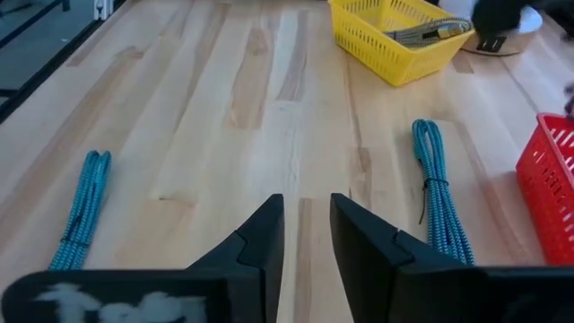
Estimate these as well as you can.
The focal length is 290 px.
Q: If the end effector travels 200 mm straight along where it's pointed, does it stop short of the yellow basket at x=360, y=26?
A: yes
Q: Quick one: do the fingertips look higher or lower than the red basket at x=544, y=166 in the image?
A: The fingertips are lower in the image.
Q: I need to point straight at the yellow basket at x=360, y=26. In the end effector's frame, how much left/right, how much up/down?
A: Move 8.0 cm to the right and 8.4 cm up.
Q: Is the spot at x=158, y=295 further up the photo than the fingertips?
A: No.
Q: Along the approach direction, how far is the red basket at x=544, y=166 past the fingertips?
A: Still 11.6 cm.
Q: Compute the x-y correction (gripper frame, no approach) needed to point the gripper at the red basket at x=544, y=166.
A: In gripper coordinates, pointing the fingers straight at the red basket at x=544, y=166 calls for a shift of 19.5 cm to the right and 2.9 cm down.
